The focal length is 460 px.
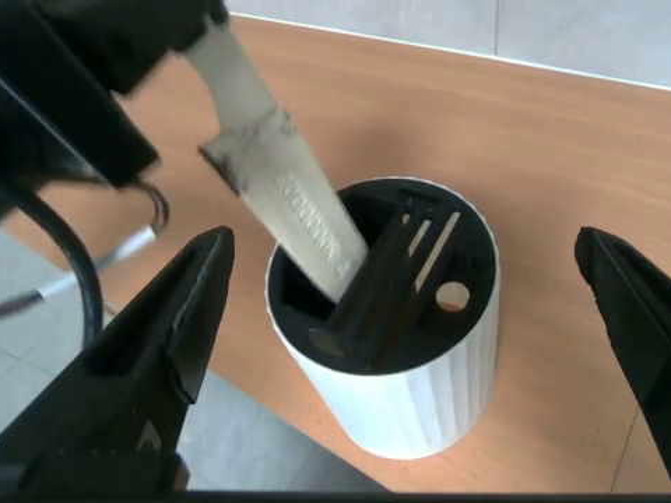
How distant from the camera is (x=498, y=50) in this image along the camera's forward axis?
662mm

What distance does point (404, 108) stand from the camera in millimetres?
695

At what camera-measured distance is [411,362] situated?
257mm

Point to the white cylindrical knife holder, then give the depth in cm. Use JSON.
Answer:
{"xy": [390, 365], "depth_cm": 25.8}

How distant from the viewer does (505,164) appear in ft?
1.88

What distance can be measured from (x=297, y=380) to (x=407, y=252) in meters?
0.23

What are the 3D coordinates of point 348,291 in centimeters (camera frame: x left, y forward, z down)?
(-1.0, 29.2, 2.5)

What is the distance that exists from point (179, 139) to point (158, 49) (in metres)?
0.67

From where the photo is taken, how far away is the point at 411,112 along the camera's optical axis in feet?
2.25

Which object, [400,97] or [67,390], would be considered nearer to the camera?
[67,390]

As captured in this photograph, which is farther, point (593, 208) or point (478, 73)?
point (478, 73)

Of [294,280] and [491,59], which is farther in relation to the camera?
[491,59]

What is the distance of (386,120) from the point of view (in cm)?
68.9

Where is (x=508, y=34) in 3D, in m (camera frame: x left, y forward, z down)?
(-0.250, 0.629, -0.314)

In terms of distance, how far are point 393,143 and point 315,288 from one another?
0.40m

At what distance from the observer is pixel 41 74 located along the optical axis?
0.465ft

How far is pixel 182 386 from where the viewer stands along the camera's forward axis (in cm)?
9.3

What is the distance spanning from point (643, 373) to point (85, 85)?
0.17 m
